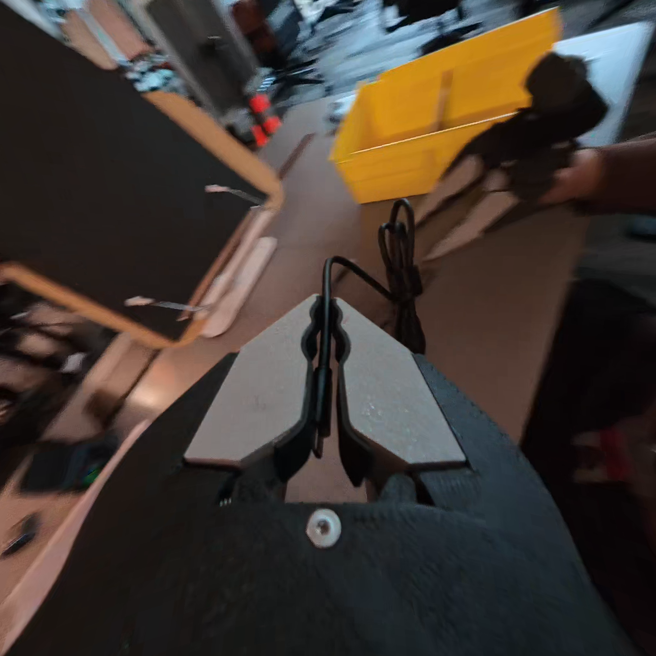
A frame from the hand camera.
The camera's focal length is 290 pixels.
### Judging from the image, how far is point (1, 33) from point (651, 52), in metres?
2.292

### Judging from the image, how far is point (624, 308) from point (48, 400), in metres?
2.851

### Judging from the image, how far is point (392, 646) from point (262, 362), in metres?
0.068

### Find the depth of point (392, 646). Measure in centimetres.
3.9

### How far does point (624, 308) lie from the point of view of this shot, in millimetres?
414

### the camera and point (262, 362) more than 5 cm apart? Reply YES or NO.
YES

